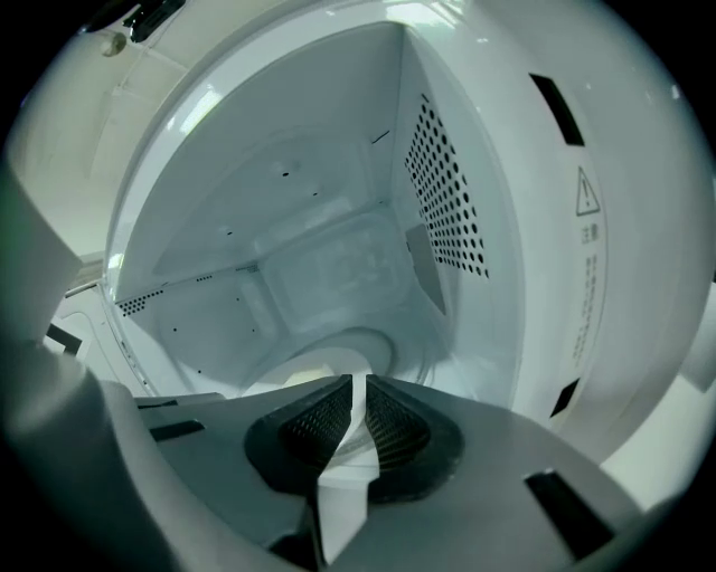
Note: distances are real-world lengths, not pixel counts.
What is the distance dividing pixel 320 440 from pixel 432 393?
0.063 m

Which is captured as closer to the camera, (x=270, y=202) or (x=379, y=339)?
(x=270, y=202)

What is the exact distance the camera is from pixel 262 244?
254mm

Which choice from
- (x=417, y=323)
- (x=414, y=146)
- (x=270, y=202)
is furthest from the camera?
(x=417, y=323)

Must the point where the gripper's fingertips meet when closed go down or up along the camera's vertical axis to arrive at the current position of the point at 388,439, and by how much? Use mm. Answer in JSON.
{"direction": "down", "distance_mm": 26}

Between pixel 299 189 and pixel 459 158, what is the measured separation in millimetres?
160

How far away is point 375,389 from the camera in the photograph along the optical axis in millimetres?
89

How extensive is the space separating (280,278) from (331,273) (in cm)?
11.2

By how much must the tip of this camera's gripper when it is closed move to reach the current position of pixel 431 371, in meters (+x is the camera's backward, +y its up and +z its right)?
(-0.028, -0.019, 0.072)

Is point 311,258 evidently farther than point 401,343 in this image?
Yes

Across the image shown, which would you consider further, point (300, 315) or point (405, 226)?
point (300, 315)

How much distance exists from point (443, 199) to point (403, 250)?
0.692 ft

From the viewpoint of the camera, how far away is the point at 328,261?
0.994 ft

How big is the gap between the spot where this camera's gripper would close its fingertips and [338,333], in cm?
17.7

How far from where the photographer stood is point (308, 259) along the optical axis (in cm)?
30.6

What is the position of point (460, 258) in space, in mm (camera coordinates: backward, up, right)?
(-64, 13, 43)

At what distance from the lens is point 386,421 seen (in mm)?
76

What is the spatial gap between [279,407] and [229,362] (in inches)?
9.24

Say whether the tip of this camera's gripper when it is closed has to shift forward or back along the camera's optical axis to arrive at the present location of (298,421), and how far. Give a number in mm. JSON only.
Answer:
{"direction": "back", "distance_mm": 50}

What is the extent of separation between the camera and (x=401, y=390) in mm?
83

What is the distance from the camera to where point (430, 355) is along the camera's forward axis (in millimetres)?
152

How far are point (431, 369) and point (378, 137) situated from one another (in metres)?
0.181

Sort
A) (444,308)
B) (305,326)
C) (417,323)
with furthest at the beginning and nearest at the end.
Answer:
1. (305,326)
2. (417,323)
3. (444,308)

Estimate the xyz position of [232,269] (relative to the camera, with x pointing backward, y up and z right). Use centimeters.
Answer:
(-25.6, 3.5, -22.1)

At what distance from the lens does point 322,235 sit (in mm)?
284

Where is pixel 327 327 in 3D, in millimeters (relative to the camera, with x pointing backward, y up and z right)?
(-316, -73, -58)

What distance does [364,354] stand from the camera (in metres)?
0.198
